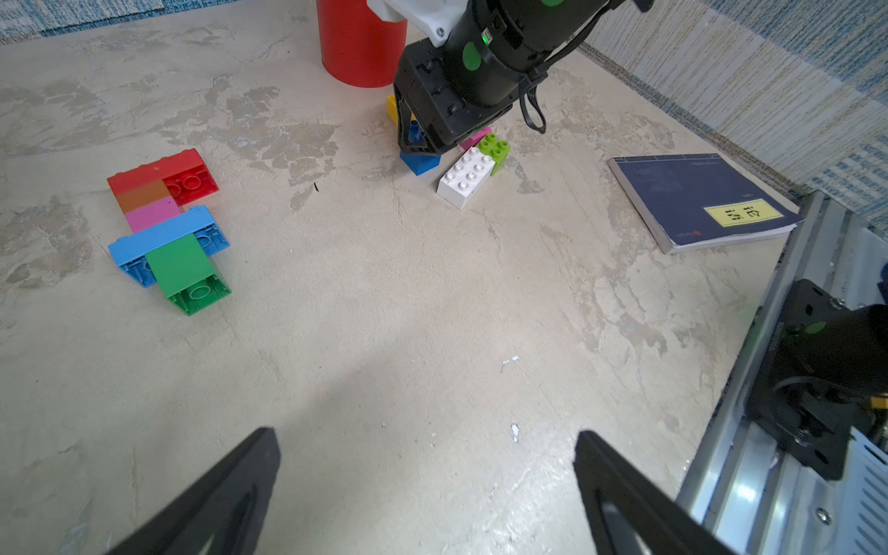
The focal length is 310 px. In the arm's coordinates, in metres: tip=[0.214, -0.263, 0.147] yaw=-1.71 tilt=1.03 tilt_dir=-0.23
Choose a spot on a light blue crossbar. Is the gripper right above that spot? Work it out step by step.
Light blue crossbar: at (169, 235)
Where the gripper would land: (399, 460)
Error right in the image ≈ -0.172 m
Error up in the image ≈ 0.127 m
Image right, in the arm's axes = (cos(yaw), sin(yaw)) = (cos(-1.71), sin(-1.71)) = (-0.139, -0.990)
Image up, in the arm's axes = (-sin(yaw), cos(yaw)) = (0.990, -0.139)
Move = error right × image right + error up × image up = -0.172 × (-0.139, -0.990) + 0.127 × (0.990, -0.139) = (0.150, 0.153) m
New position = tip + move = (0.214, -0.263) + (0.150, 0.153) = (0.364, -0.110) m
Length of the move = √(0.150² + 0.153²) = 0.214 m
Lined up (within 0.02 m)? 0.214 ≥ 0.02, so no
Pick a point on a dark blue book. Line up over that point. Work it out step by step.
Dark blue book: at (697, 202)
Where the gripper would land: (399, 460)
Error right in the image ≈ 0.340 m
Error up in the image ≈ 0.250 m
Image right, in the arm's axes = (cos(yaw), sin(yaw)) = (cos(-1.71), sin(-1.71)) = (-0.139, -0.990)
Image up, in the arm's axes = (-sin(yaw), cos(yaw)) = (0.990, -0.139)
Move = error right × image right + error up × image up = 0.340 × (-0.139, -0.990) + 0.250 × (0.990, -0.139) = (0.200, -0.371) m
New position = tip + move = (0.214, -0.263) + (0.200, -0.371) = (0.414, -0.634) m
Length of the move = √(0.200² + (-0.371)²) = 0.421 m
Lined up before moving (within 0.02 m)? 0.421 ≥ 0.02, so no
